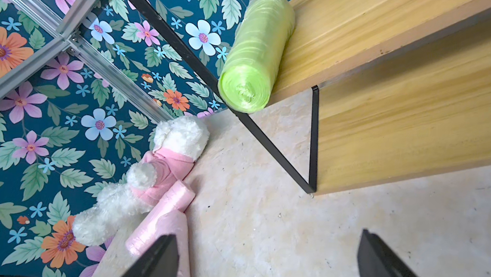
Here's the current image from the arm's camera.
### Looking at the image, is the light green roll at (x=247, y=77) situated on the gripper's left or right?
left

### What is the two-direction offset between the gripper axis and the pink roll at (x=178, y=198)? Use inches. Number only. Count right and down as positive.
[-6.4, 11.0]

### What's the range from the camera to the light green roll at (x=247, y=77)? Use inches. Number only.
8.1

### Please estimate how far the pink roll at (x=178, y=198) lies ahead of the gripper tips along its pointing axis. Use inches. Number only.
11.7

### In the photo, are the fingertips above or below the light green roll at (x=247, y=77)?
below

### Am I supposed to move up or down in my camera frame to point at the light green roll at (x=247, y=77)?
up

